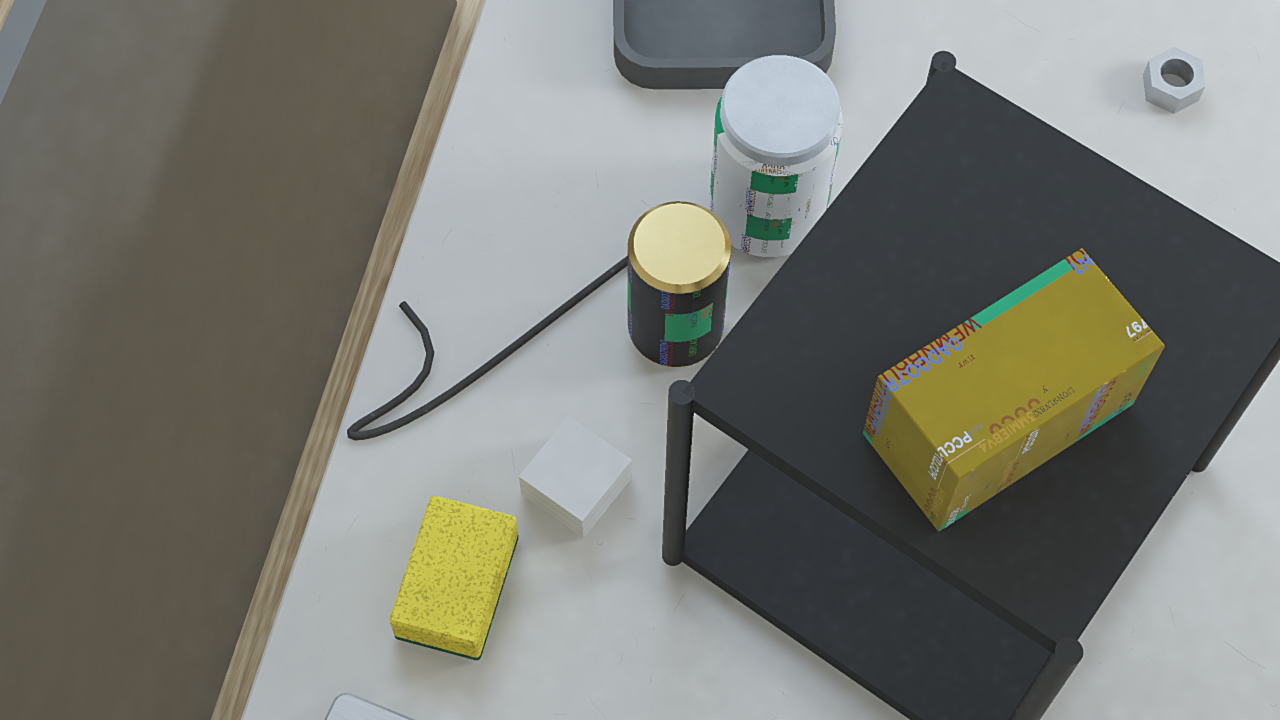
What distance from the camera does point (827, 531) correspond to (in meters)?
1.36

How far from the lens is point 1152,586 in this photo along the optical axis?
4.459ft

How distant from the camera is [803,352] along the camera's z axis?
3.723ft

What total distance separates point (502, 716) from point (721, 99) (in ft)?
1.39

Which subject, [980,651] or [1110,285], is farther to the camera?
[980,651]

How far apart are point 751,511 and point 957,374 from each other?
340 mm

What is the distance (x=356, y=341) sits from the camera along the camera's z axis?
2.28 m

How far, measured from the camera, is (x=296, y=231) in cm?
200.7

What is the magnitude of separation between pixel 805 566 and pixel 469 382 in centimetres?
26.0

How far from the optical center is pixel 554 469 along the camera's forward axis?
135.6cm

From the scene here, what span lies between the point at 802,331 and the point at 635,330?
276 millimetres

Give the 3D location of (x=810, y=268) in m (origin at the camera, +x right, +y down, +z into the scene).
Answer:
(0.095, -0.051, 1.156)

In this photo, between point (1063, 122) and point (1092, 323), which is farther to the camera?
point (1063, 122)

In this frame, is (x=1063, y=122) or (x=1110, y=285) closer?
(x=1110, y=285)

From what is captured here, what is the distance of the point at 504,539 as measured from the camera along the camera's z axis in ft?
4.37

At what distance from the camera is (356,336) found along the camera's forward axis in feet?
7.49

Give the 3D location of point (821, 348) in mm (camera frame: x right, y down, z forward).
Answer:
(99, -6, 1136)
